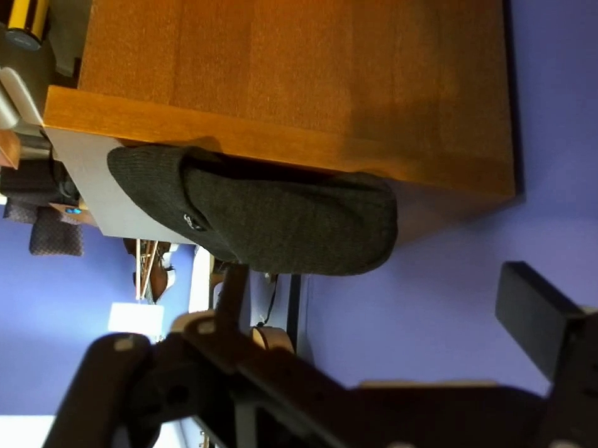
Tell me the distance from the camera to the point at (110, 420).

~83 millimeters

The point at (278, 34) to the point at (588, 185), how far?

~281 millimeters

Point to a shelf, then give the depth in millimeters.

(290, 61), 393 millimeters

